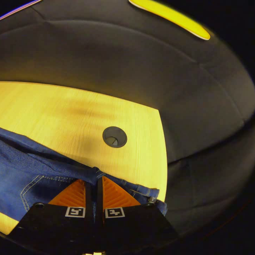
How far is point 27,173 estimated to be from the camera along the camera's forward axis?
111mm

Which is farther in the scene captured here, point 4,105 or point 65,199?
point 4,105

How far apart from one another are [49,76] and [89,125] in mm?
199

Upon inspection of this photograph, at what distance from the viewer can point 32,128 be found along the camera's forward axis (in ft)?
0.580

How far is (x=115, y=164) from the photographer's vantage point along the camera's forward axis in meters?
0.215

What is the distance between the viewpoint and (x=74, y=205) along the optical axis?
6.6 cm

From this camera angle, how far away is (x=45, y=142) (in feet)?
0.578

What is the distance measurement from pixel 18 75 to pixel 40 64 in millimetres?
114

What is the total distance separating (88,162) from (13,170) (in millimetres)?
143

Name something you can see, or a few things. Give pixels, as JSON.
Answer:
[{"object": "waist", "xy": [110, 179]}]

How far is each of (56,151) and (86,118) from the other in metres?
0.114

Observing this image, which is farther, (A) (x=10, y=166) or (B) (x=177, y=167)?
(B) (x=177, y=167)

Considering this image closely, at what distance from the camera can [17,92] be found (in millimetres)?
200

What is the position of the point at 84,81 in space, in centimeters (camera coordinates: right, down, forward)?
(-10.7, -14.1, 26.7)

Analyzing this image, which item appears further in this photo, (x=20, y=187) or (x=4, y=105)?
(x=4, y=105)

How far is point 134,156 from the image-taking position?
9.64 inches

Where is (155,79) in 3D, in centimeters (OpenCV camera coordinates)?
(7.9, -13.4, 25.9)

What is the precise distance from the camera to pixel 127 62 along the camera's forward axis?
0.214 m
